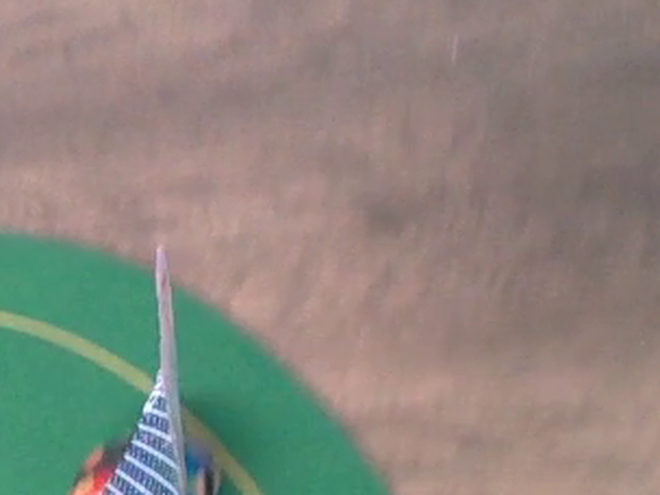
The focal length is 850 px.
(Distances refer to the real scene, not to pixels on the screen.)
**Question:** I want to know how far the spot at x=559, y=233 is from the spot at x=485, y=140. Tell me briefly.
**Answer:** Around 4.4 centimeters.

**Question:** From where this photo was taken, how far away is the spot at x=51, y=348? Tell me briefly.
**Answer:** Somewhere near 31.8 centimeters.

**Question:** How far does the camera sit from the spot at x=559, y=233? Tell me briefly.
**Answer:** I'd say 29.6 centimeters.

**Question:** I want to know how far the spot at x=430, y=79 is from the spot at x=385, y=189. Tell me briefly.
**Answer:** ~4.8 centimeters

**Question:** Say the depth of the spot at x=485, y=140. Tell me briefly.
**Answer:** It's about 31.7 centimeters away.

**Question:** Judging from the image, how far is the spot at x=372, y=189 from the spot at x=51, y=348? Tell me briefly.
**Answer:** The distance is about 13.7 centimeters.

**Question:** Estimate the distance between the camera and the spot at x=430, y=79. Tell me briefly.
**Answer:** The camera is 33.2 centimeters from the spot at x=430, y=79.

